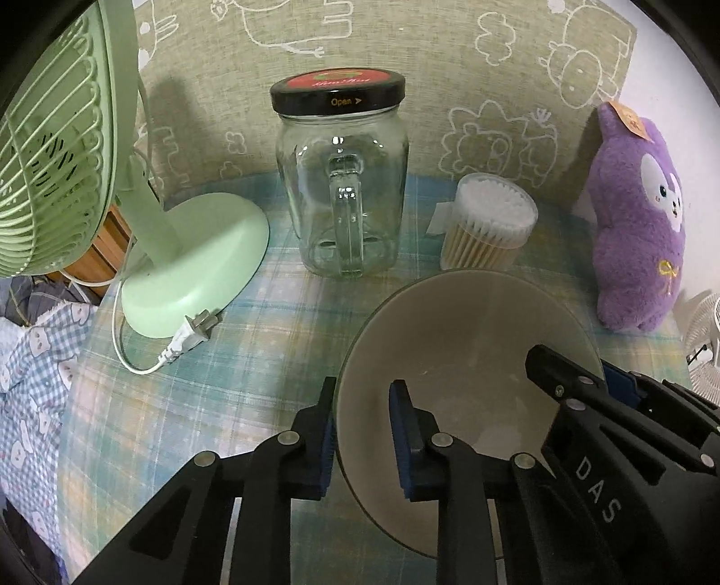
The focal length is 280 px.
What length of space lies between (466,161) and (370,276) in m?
0.17

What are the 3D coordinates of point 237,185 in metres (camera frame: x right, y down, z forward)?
(-0.147, -0.151, 0.276)

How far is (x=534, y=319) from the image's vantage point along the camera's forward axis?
0.13 m

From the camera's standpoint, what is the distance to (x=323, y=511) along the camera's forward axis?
0.13 meters

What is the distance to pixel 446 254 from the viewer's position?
201 mm

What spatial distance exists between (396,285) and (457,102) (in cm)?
18.3

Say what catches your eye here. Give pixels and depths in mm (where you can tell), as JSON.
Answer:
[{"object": "bench", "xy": [252, 360], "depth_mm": 182}, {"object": "bowl", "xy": [473, 351], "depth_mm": 147}, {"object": "glass jar", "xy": [342, 180]}, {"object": "green fan", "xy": [194, 261], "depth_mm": 202}]

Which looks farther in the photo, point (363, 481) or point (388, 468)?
point (388, 468)

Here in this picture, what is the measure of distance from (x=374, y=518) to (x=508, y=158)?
12.35 inches

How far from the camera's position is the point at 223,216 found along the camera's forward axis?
0.756 ft

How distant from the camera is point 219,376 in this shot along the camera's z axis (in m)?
0.17

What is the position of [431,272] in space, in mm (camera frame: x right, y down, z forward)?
(55, -33, 217)

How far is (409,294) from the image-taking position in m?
0.12

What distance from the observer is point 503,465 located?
67 millimetres

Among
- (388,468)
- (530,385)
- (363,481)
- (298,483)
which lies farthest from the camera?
(530,385)

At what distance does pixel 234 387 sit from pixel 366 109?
0.604ft

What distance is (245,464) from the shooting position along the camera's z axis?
0.07 metres

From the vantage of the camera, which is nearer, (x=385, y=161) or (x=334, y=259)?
(x=385, y=161)
